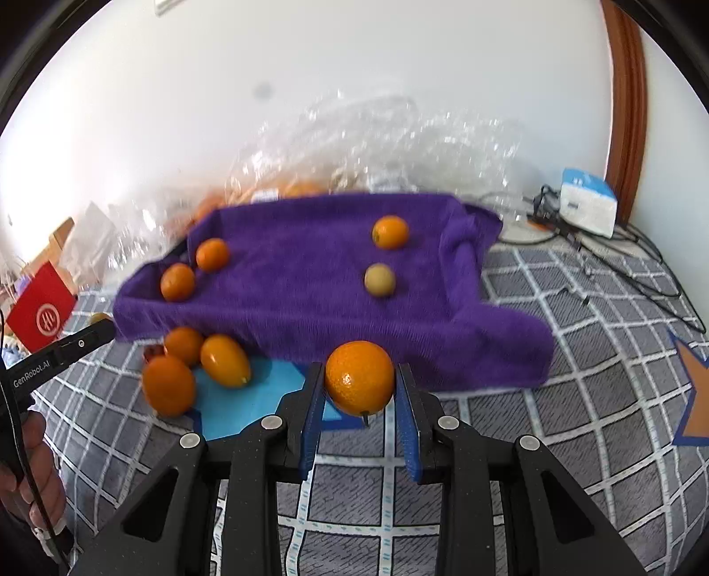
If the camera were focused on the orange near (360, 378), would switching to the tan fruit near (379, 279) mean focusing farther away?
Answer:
Yes
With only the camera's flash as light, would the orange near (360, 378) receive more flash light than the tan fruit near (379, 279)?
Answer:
Yes
